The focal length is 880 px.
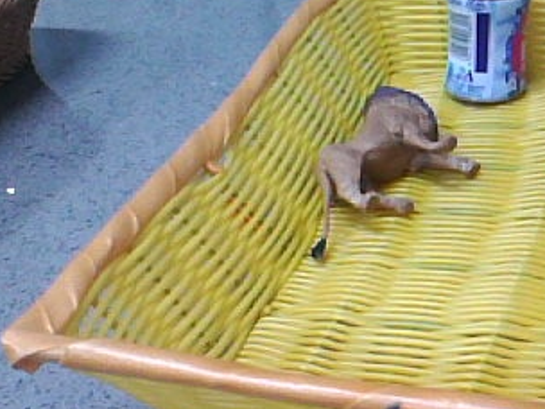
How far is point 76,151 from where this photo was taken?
1.776 feet

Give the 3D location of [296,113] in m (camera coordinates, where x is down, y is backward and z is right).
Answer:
(-0.046, -0.456, 0.013)

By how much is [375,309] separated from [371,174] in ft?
0.297

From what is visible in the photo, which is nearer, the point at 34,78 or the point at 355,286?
the point at 355,286

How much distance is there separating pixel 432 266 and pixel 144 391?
0.162m

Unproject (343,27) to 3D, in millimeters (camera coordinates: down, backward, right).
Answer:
(-101, -515, 41)

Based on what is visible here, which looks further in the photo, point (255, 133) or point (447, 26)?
point (447, 26)

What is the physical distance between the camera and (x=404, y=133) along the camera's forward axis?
0.440m

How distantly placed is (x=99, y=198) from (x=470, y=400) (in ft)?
1.006

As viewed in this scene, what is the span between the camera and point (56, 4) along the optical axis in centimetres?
75.4

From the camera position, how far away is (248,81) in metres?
0.447

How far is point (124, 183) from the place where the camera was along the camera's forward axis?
1.657 ft

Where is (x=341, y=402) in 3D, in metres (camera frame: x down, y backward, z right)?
(0.054, -0.239, 0.019)

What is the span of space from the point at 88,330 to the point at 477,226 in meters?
0.202

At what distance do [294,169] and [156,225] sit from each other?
10.9cm

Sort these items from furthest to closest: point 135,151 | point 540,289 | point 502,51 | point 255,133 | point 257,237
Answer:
1. point 135,151
2. point 502,51
3. point 255,133
4. point 257,237
5. point 540,289

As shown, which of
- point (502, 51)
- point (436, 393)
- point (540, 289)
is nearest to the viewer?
point (436, 393)

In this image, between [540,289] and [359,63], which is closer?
[540,289]

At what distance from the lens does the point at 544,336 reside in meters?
0.340

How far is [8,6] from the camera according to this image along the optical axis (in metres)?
0.574

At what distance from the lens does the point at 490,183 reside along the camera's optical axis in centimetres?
44.7

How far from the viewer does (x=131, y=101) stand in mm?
594
